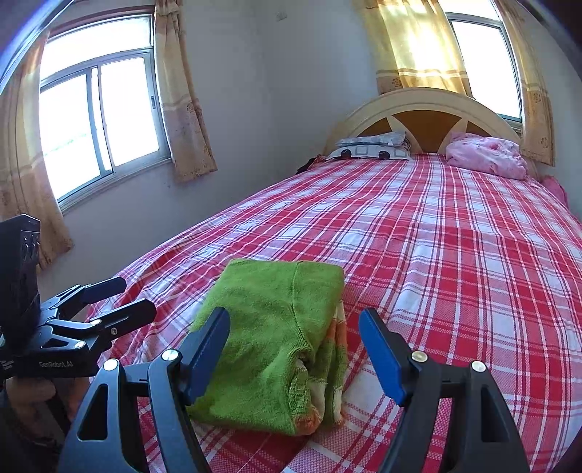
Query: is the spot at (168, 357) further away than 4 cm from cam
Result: Yes.
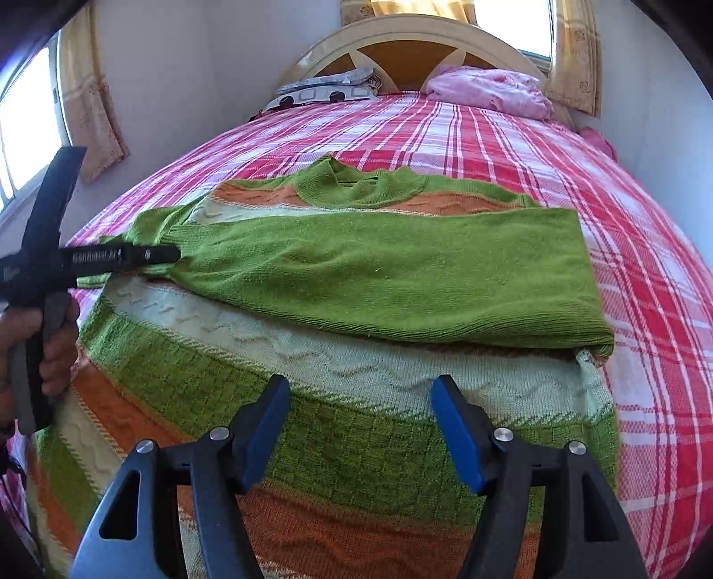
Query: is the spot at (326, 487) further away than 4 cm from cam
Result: Yes.
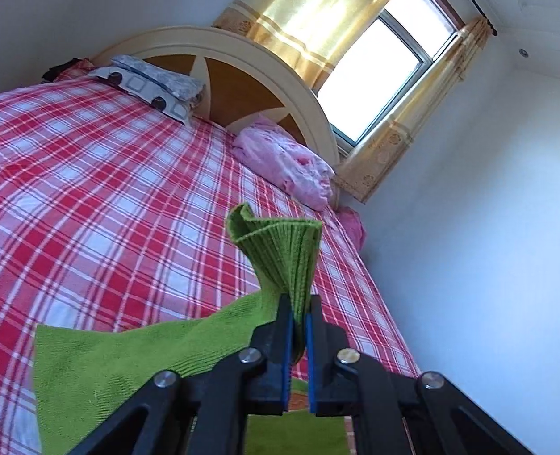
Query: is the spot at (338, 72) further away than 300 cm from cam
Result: No.
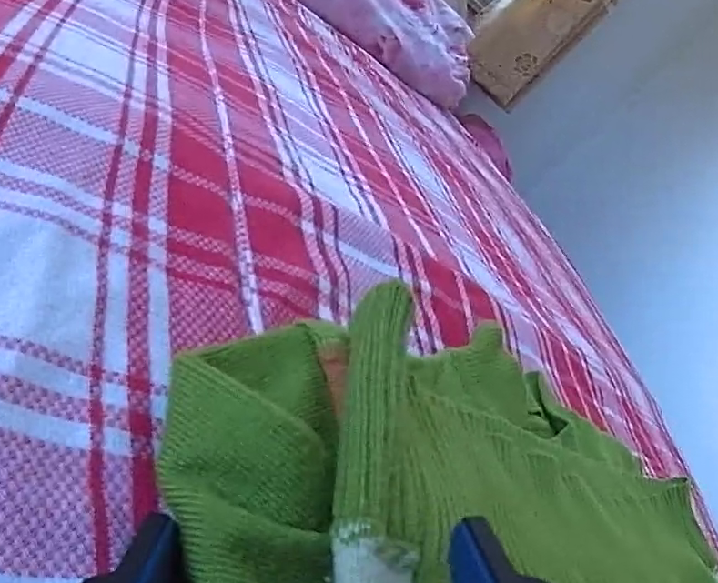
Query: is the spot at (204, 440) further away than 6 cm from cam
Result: Yes.
